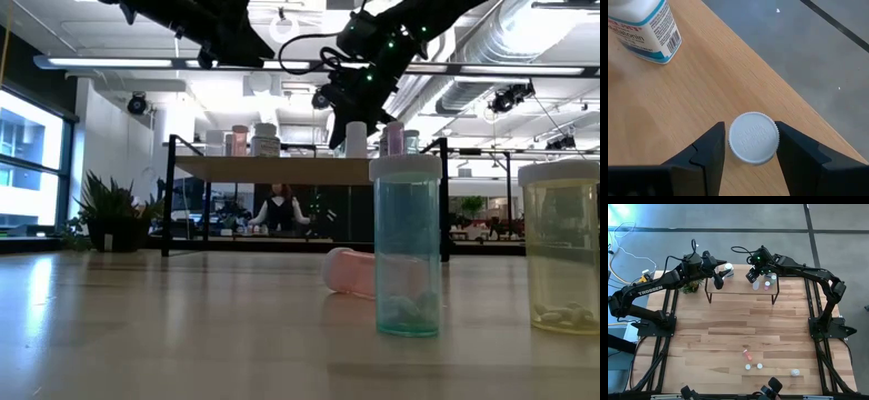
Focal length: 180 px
**Question:** Estimate the camera's range to point [787, 116].
**Answer:** ~15.8 centimeters

**Question:** Please report the distance between the lens and the white-capped bottle @ [754, 137].
**Answer:** ~8.5 centimeters

**Question:** Range to the light-wood shelf @ [666, 120]?
**Answer:** ~15.2 centimeters

**Question:** Any idea how far the white-capped bottle @ [754, 137] is from the light-wood shelf @ [666, 120]?
**Answer:** ~9.7 centimeters

**Question:** I'd like to know the distance between point [702, 117] and point [694, 20].
**Answer:** ~11.2 centimeters

**Question:** Does point [790, 118] appear deeper in the image than point [832, 75]? Return a boolean.
**Answer:** false

